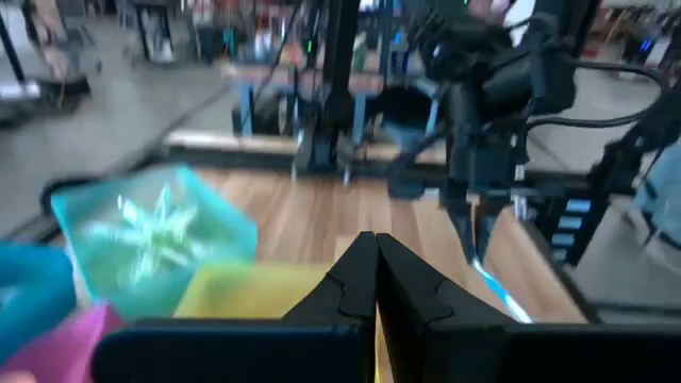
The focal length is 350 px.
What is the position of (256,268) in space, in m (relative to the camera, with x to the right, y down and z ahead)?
(-0.094, 0.082, 0.381)

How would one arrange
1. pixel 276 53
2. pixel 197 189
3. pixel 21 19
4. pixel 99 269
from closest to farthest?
1. pixel 99 269
2. pixel 197 189
3. pixel 276 53
4. pixel 21 19

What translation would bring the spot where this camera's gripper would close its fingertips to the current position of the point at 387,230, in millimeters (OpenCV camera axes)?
(63, 39, 449)

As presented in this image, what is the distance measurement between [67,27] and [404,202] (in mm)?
5776

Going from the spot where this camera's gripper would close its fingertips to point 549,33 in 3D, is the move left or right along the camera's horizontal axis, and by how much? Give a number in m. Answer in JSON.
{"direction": "right", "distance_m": 0.183}

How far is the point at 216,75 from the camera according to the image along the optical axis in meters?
5.164

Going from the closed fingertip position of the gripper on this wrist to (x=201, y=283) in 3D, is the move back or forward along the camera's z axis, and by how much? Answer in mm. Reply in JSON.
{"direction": "forward", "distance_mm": 252}

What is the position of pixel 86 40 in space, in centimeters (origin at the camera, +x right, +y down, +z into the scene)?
(-355.9, -213.5, 474.2)

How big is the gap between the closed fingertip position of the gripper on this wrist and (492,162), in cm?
26.3

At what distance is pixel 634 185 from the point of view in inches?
26.95

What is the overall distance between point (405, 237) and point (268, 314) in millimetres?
244

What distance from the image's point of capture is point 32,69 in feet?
12.894

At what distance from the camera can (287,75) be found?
1619 mm

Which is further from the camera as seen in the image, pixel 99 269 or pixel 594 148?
pixel 594 148

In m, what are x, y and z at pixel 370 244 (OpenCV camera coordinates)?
(0.008, 0.014, 0.094)

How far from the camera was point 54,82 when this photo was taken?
3.612m

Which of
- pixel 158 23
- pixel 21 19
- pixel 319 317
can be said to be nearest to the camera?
pixel 319 317

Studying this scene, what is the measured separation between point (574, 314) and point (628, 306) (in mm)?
1567

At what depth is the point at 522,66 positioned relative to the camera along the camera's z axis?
0.324 metres

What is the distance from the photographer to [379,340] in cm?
37.8

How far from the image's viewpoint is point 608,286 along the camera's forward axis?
166.8cm

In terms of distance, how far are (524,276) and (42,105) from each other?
15.150 feet

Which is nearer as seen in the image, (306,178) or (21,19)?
(306,178)

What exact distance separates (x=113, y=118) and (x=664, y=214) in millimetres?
4462

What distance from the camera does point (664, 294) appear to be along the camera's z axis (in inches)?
64.50

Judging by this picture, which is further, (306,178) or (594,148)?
(594,148)

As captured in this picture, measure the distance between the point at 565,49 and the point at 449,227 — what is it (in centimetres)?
32.4
